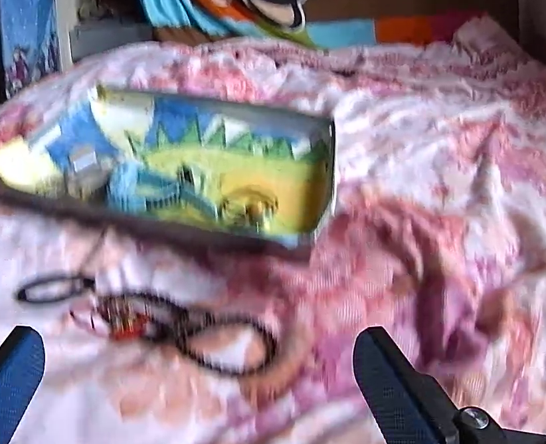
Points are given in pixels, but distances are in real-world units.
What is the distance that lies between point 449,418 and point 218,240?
11.37 inches

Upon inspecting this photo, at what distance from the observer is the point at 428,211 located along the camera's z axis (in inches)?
15.56

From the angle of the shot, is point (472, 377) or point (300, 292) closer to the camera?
point (472, 377)

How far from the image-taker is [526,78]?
1098mm

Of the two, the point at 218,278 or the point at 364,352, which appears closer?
the point at 364,352

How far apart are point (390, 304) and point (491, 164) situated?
367mm

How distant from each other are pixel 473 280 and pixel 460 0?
1.60 meters

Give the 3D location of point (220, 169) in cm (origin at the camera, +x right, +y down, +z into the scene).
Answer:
(-6.0, -6.0, 46.3)

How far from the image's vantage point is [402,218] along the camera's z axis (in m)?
0.37

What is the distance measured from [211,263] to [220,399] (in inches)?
6.22

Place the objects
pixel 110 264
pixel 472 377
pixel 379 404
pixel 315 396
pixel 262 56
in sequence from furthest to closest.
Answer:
pixel 262 56, pixel 110 264, pixel 315 396, pixel 472 377, pixel 379 404

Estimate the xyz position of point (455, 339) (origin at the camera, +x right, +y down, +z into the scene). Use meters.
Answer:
(0.124, 0.076, 0.245)

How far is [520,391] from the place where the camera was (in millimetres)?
228

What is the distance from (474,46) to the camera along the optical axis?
4.299 feet

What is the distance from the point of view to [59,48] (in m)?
1.36

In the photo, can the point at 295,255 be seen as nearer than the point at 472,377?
No

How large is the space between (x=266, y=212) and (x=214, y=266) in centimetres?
8.0

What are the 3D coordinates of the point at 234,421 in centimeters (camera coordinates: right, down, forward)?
(-1.8, 11.4, 21.4)

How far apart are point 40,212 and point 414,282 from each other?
1.192ft

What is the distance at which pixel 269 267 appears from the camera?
323mm

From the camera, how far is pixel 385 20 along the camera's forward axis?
1528mm

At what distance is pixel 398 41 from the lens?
1552 mm

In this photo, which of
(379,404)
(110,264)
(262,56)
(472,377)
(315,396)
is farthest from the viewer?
(262,56)
